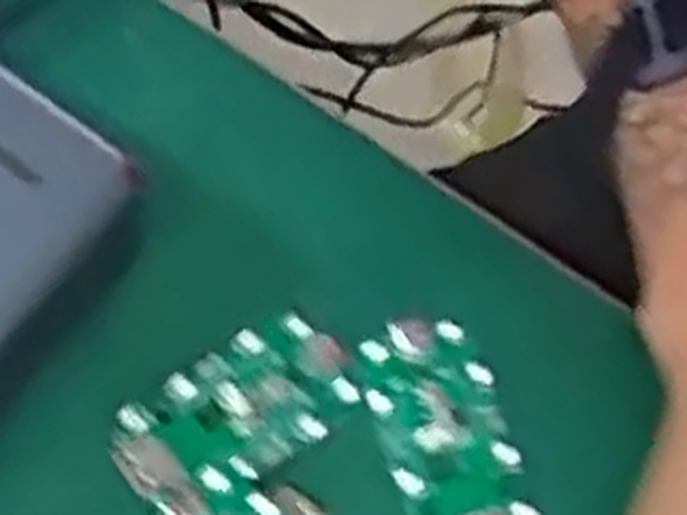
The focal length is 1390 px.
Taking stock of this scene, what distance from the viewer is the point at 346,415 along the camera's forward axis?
366 millimetres

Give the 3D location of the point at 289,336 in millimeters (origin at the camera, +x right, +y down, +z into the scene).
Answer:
(-15, 21, 373)

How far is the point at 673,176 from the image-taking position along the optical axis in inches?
13.78

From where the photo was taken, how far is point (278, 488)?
0.36 metres

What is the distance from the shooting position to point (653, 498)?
325 mm

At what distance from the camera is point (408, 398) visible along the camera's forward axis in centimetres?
37.3

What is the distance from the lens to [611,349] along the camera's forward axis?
0.38m

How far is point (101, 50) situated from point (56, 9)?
1.8cm

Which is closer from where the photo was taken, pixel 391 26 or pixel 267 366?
pixel 267 366

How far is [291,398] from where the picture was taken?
364mm

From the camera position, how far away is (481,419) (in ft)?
1.21

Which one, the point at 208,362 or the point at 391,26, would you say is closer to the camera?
the point at 208,362

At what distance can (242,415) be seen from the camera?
360 mm

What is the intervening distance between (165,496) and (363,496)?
0.171ft

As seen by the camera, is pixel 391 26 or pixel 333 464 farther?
pixel 391 26

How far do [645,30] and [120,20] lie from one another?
150 mm

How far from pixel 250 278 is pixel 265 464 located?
5.1cm

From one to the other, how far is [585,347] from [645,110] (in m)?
0.07

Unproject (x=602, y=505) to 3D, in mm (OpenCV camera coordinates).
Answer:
(65, 62, 363)

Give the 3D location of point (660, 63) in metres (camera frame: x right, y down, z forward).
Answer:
(0.081, -0.050, 0.357)

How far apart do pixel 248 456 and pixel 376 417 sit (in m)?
0.04
